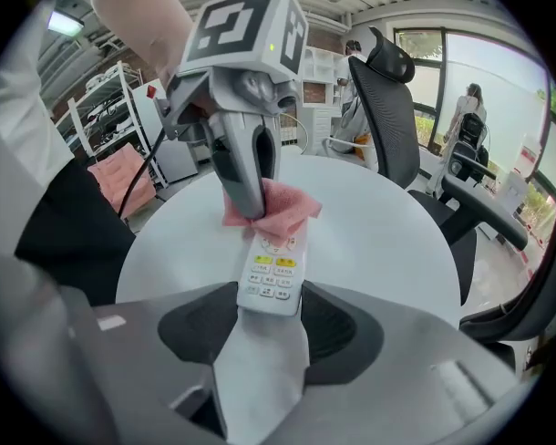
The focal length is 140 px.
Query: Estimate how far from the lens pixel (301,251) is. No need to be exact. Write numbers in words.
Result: One hundred twenty-two millimetres.
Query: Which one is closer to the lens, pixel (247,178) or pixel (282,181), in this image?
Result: Pixel (247,178).
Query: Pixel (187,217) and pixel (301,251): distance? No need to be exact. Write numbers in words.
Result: One hundred ninety-two millimetres.
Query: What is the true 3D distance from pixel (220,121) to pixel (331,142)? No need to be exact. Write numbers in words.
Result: One thousand sixty millimetres.
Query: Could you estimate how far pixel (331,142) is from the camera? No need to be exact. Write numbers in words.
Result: Eight hundred eighty-nine millimetres.
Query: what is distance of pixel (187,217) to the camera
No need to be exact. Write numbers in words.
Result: Two hundred one millimetres.
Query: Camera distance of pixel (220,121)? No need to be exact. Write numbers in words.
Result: Seventy-four millimetres.
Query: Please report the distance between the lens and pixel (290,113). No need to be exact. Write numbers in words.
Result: Two thousand three hundred two millimetres.
